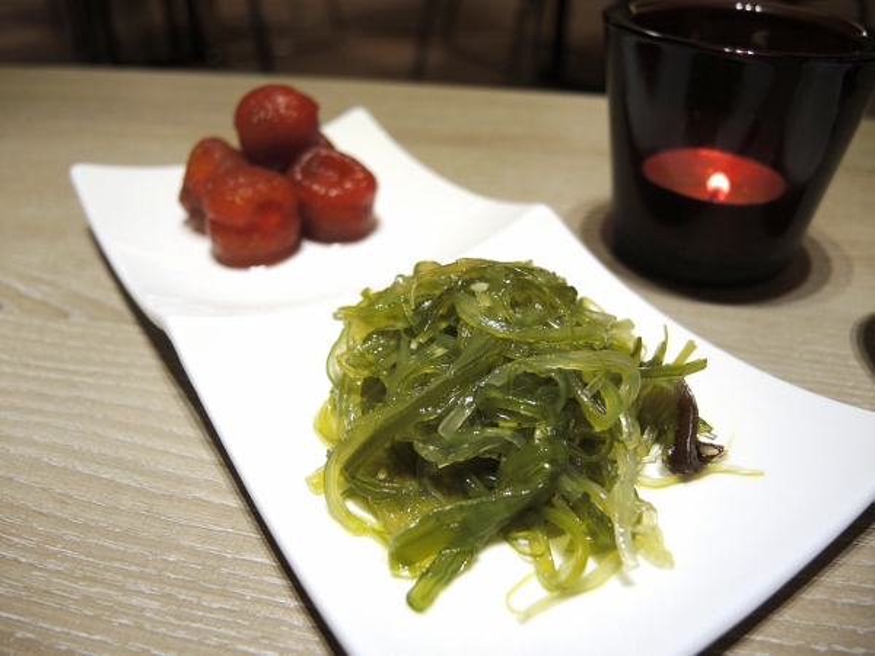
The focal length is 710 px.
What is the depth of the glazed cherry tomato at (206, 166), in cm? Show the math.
Edges: (237, 149), (191, 225)
Real size ~ 2.6 cm
Size in pixels = sqrt((237 - 191)**2 + (225 - 149)**2) = 89 px
Depth = focal length * real size / size in pixels = 710 * 2.6 / 89 = 20.7 cm
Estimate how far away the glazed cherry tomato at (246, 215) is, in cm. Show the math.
Edges: (247, 164), (247, 267)
Real size ~ 2.7 cm
Size in pixels = 267 - 164 = 103 px
Depth = focal length * real size / size in pixels = 710 * 2.7 / 103 = 18.6 cm
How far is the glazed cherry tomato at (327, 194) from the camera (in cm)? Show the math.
Edges: (332, 148), (332, 242)
Real size ~ 2.7 cm
Size in pixels = 242 - 148 = 94 px
Depth = focal length * real size / size in pixels = 710 * 2.7 / 94 = 20.4 cm
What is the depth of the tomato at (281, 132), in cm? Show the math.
Edges: (278, 84), (278, 171)
Real size ~ 2.5 cm
Size in pixels = 171 - 84 = 87 px
Depth = focal length * real size / size in pixels = 710 * 2.5 / 87 = 20.4 cm
